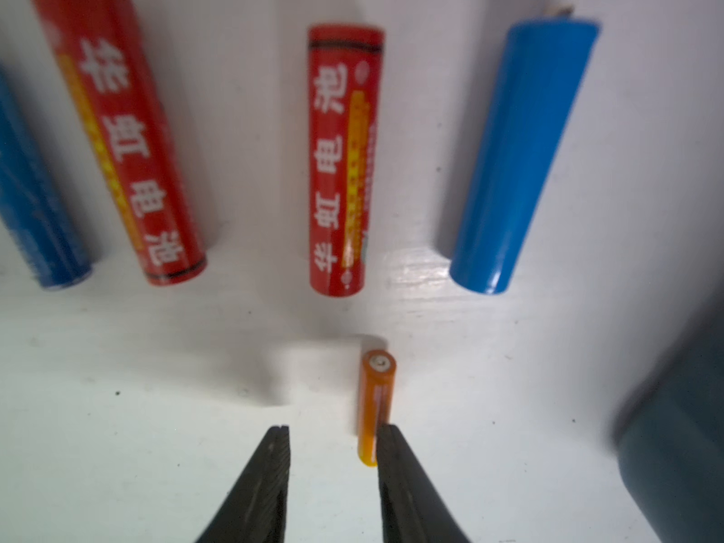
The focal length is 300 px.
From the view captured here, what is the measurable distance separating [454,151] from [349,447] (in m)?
0.10

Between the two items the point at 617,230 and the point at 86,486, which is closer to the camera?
the point at 617,230

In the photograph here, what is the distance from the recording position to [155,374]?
0.293 ft

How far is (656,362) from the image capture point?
110 mm

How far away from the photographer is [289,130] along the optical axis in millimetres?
62

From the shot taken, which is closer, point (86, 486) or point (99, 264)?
point (99, 264)

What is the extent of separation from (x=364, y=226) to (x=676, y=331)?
0.11 m

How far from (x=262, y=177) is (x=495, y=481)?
0.15 m

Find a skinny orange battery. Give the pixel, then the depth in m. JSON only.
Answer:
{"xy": [376, 399], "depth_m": 0.093}

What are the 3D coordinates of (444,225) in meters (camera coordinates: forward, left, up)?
(0.077, -0.020, 0.011)

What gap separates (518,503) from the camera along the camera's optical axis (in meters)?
0.15

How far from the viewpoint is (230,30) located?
53 millimetres

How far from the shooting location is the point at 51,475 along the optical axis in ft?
0.35

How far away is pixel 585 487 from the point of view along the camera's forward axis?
0.492 feet

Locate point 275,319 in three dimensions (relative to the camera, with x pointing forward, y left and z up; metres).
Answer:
(0.085, 0.025, -0.013)

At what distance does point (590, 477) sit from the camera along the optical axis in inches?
5.74

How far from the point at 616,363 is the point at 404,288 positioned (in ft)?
0.26

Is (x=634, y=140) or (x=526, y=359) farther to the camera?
(x=526, y=359)
